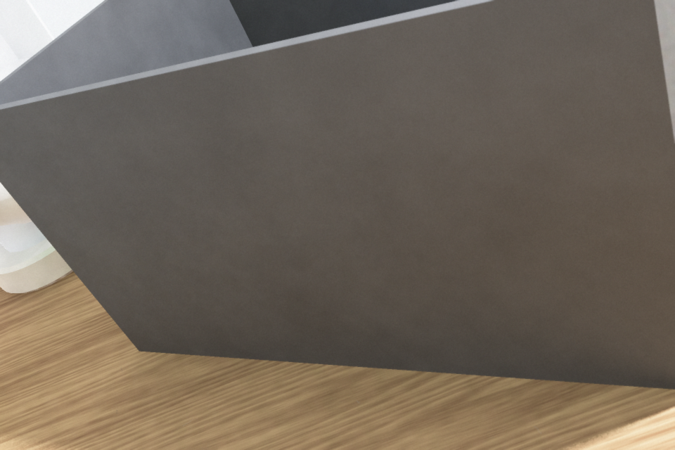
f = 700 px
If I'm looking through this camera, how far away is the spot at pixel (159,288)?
0.477 meters

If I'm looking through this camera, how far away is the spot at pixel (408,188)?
0.327 meters

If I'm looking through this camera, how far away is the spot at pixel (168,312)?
0.494 meters

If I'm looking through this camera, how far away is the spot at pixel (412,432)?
0.394 meters

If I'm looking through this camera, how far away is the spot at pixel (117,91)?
0.358 meters

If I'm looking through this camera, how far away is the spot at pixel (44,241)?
0.698 meters

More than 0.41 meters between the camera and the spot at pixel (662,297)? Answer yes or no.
No

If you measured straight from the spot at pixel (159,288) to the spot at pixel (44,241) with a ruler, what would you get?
0.280 meters

